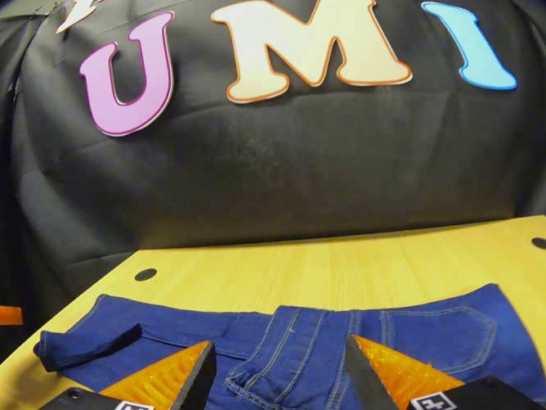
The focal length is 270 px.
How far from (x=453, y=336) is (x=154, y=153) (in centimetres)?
65.4

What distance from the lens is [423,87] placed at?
417 mm

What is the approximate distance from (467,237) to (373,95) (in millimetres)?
384

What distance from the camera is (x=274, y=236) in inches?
23.48

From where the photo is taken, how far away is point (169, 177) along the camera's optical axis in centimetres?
57.3

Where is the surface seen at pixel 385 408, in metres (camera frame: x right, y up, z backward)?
(0.044, -0.087, -0.063)

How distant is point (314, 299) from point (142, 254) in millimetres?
538

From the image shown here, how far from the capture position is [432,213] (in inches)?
19.73

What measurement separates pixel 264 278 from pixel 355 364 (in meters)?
0.370

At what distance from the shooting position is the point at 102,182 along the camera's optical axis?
60.3cm

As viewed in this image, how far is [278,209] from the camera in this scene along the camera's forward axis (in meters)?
0.566

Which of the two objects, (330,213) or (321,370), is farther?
(330,213)

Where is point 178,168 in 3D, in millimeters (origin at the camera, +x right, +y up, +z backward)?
(-212, 98, -559)

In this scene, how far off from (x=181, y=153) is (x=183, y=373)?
526 millimetres

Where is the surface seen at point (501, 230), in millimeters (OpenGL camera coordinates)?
(525, -46, -428)

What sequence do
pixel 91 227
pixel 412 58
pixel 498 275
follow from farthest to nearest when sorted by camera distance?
pixel 91 227, pixel 412 58, pixel 498 275

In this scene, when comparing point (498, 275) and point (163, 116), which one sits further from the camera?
point (163, 116)

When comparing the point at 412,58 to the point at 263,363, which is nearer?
the point at 263,363

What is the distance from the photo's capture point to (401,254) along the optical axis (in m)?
0.449

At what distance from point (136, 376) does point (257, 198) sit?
493 millimetres

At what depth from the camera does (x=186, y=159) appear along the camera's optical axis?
54.9cm

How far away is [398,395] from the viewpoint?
6.6 cm

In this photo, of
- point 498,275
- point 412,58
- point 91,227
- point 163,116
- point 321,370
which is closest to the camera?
point 321,370
